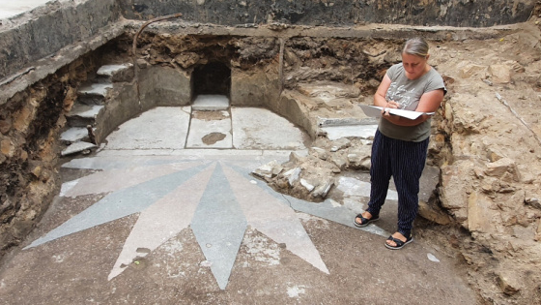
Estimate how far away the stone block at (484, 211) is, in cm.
317.0
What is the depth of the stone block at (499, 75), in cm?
471.1
